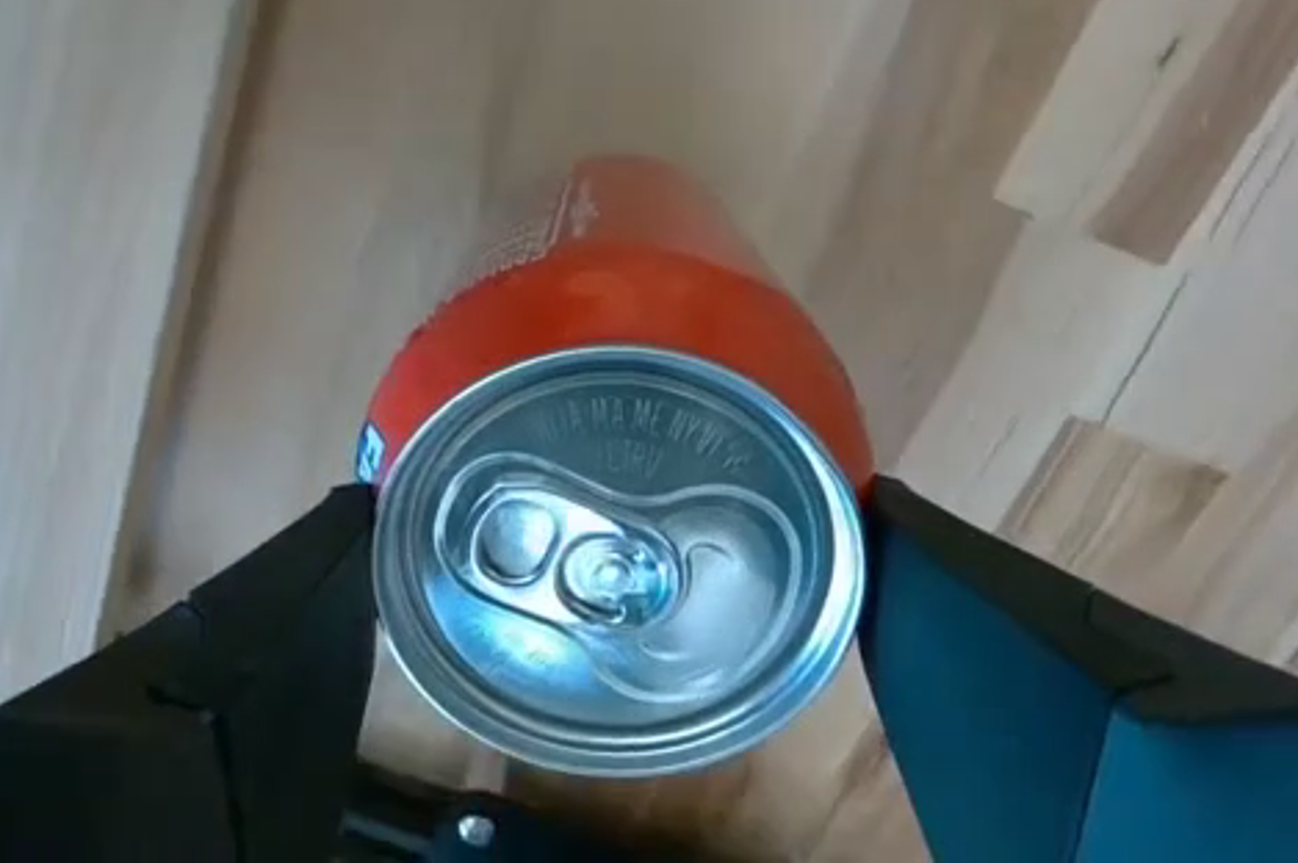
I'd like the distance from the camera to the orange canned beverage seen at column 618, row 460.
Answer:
9.1 centimetres.
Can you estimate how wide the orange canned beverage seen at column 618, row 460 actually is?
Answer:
5.9 centimetres.
